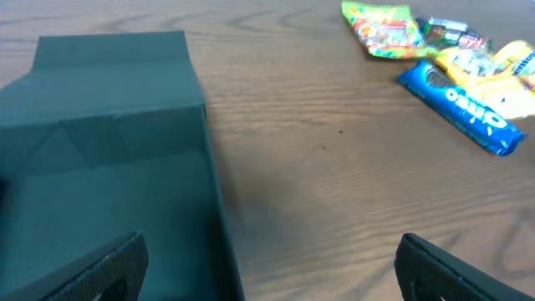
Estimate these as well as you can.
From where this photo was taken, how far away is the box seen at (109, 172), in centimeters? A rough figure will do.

28 centimeters

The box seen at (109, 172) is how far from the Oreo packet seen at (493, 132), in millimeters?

479 millimeters

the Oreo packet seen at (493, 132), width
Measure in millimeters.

43 millimeters

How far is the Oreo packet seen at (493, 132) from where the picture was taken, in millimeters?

363 millimeters

